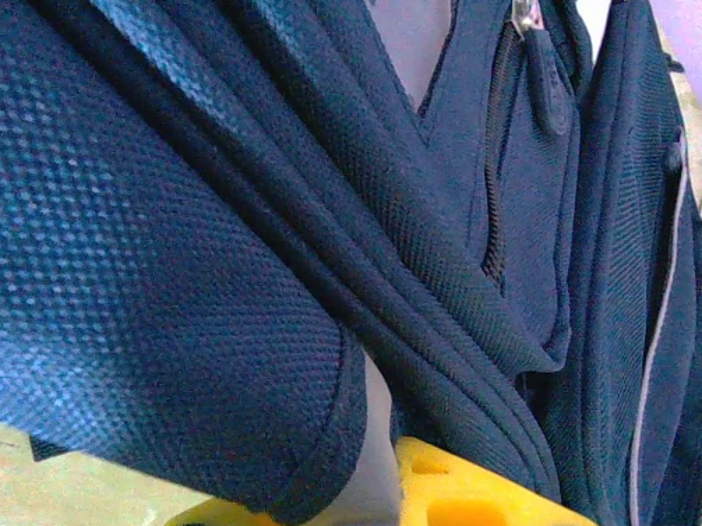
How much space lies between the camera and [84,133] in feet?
0.161

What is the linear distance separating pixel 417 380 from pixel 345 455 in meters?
0.031

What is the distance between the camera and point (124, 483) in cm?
17.0

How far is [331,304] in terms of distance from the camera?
74mm

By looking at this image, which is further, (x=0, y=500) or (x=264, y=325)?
(x=0, y=500)

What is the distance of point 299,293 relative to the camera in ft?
0.214

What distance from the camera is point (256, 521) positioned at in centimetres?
6.5

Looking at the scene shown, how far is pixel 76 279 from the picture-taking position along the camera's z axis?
0.158 feet

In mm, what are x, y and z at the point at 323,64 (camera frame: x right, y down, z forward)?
(-4, -26, 73)

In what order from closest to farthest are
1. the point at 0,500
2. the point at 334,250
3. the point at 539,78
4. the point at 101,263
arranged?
the point at 101,263
the point at 334,250
the point at 0,500
the point at 539,78

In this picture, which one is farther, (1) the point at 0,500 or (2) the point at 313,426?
(1) the point at 0,500

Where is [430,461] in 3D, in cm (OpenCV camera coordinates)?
(1.2, 2.9, 7.9)

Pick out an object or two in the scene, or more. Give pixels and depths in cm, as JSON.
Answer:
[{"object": "backpack", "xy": [137, 209], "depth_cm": 5.1}]

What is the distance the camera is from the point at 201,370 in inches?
2.13

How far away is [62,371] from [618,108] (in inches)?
8.66

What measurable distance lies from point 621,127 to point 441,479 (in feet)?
0.598

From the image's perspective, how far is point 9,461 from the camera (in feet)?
0.491

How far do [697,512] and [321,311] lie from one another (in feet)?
1.113
